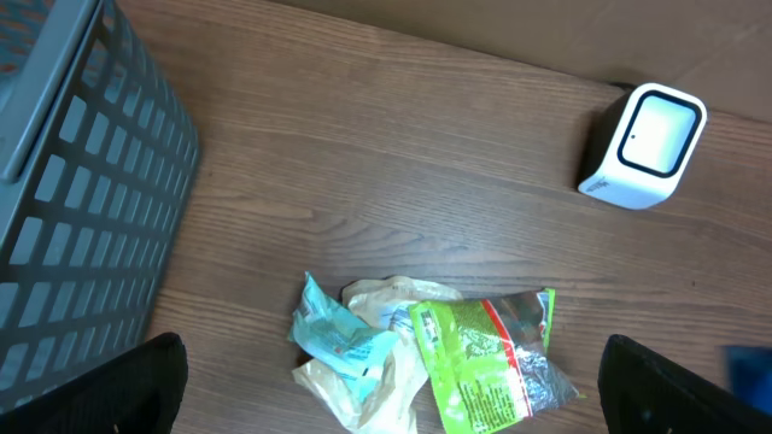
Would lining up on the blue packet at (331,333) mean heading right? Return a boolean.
False
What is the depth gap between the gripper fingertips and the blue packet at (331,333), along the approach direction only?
About 22.1 cm.
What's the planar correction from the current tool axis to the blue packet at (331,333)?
Left by 5.5 cm; down by 19.5 cm.
